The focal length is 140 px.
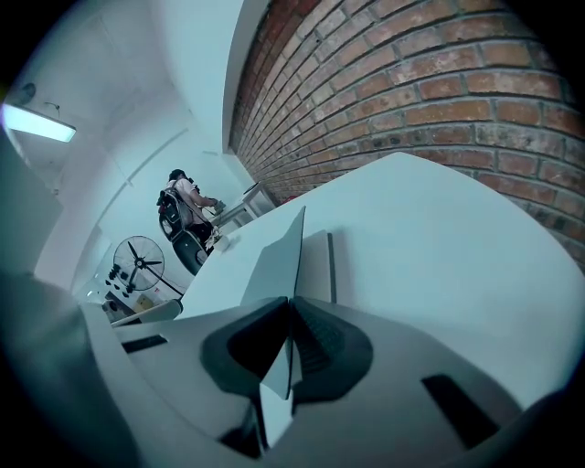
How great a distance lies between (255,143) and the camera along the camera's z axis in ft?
3.571

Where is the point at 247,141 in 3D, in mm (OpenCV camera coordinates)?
(-450, -878, 1176)

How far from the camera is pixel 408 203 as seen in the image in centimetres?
18.1

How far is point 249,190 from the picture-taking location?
155.0cm

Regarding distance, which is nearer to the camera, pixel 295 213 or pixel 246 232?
pixel 295 213

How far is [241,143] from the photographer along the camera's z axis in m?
1.337

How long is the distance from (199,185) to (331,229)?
7.478 ft

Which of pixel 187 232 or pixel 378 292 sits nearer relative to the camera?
pixel 378 292

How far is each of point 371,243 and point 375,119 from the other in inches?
16.32

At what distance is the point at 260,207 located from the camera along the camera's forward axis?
88.69 inches

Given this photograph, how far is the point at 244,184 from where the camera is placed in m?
2.047

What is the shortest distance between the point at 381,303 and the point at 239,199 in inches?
62.74

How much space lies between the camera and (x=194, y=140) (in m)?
1.597

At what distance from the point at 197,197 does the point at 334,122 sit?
51.03 inches

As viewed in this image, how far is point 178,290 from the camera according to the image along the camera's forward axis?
191.3 cm

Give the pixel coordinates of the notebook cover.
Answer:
[280, 260]

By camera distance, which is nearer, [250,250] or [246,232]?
[250,250]

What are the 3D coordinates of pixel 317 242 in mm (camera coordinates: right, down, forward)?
(41, 21, 227)
